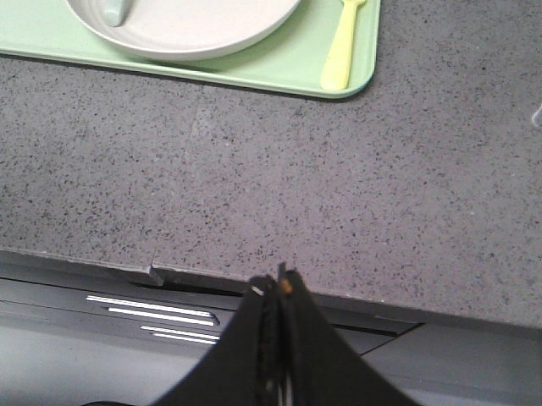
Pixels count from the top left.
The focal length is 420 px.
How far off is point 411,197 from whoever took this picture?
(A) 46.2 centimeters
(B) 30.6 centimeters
B
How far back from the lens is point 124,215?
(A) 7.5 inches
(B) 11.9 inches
B
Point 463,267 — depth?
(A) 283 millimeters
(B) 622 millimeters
A
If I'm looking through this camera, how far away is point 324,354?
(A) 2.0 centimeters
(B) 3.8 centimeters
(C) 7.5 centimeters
C
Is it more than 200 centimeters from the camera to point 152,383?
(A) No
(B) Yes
A
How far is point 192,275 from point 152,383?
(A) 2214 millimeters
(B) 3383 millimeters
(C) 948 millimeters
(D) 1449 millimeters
C
